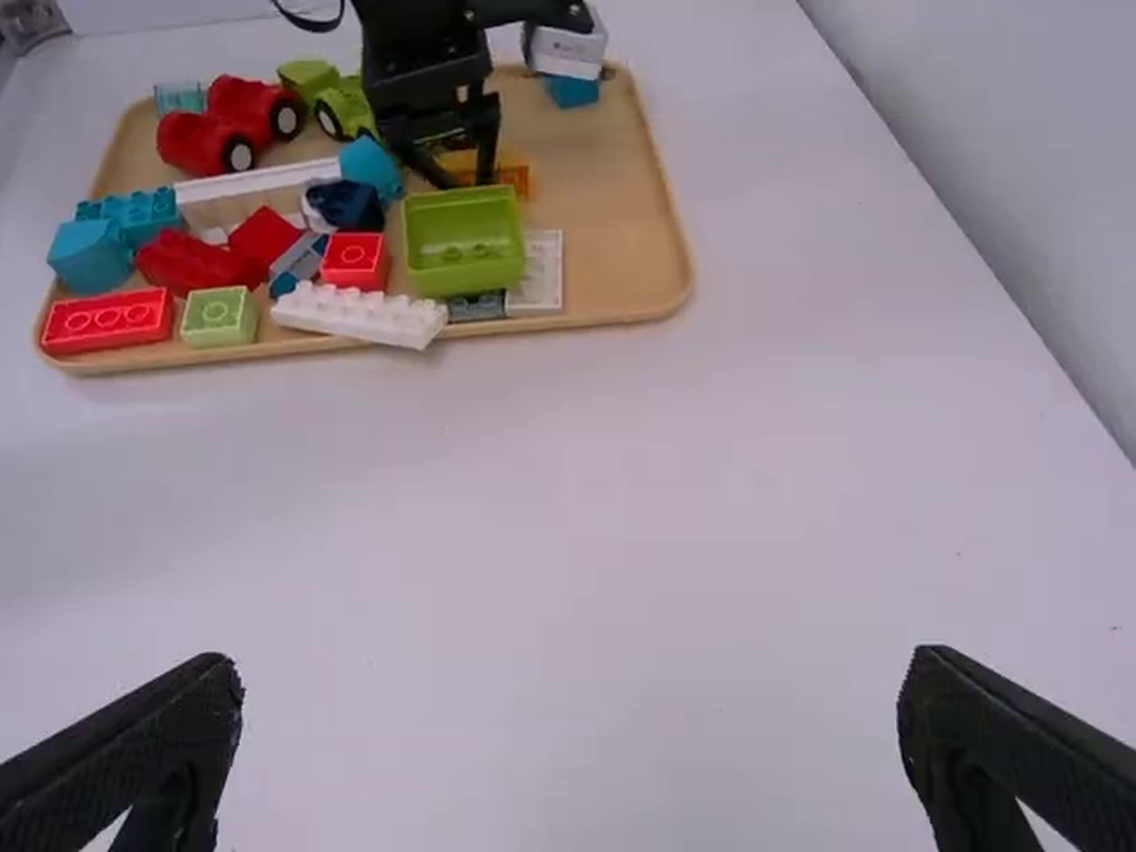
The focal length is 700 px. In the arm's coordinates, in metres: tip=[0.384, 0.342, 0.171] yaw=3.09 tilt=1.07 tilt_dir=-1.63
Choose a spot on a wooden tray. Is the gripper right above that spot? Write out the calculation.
Wooden tray: at (600, 187)
Going straight down, the gripper lands at: (573, 837)
Error right in the picture ≈ 0.022 m
Error up in the picture ≈ 0.384 m
Picture right, in the arm's axes = (cos(yaw), sin(yaw)) = (cos(3.09), sin(3.09)) = (-0.999, 0.052)
Picture up, in the arm's axes = (-sin(yaw), cos(yaw)) = (-0.052, -0.999)
Move = error right × picture right + error up × picture up = 0.022 × (-0.999, 0.052) + 0.384 × (-0.052, -0.999) = (-0.042, -0.382) m
Goal = tip + move = (0.384, 0.342) + (-0.042, -0.382) = (0.342, -0.040) m
Length of the move = √((-0.042)² + (-0.382)²) = 0.384 m
Lined up (within 0.02 m)? 0.384 ≥ 0.02, so no
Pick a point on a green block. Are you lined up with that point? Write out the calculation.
Green block: at (219, 318)
Going straight down, the gripper lands at: (573, 837)
Error right in the picture ≈ -0.192 m
Error up in the picture ≈ 0.244 m
Picture right, in the arm's axes = (cos(yaw), sin(yaw)) = (cos(3.09), sin(3.09)) = (-0.999, 0.052)
Picture up, in the arm's axes = (-sin(yaw), cos(yaw)) = (-0.052, -0.999)
Move = error right × picture right + error up × picture up = -0.192 × (-0.999, 0.052) + 0.244 × (-0.052, -0.999) = (0.179, -0.254) m
Goal = tip + move = (0.384, 0.342) + (0.179, -0.254) = (0.563, 0.088) m
Length of the move = √(0.179² + (-0.254)²) = 0.311 m
Lined up (within 0.02 m)? 0.311 ≥ 0.02, so no
